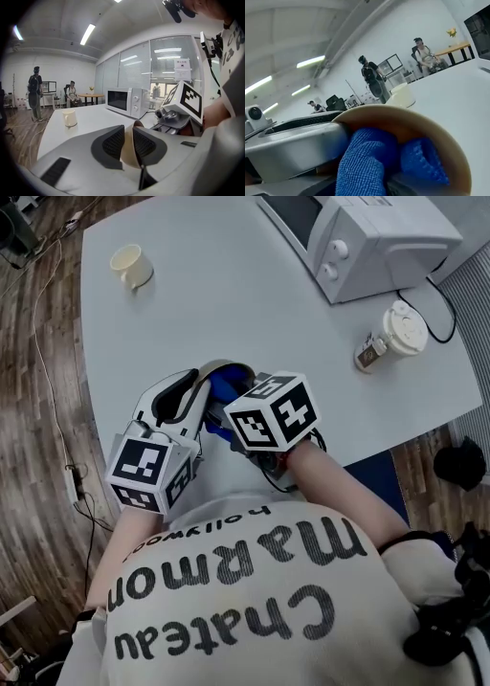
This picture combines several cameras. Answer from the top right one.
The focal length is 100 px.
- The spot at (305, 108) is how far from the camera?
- 202.5 inches.
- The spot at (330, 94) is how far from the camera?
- 247.3 inches.
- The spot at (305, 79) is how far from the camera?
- 207.4 inches.
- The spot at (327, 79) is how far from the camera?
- 230.2 inches.
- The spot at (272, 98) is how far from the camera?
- 157.6 inches.
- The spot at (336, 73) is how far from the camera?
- 207.0 inches.
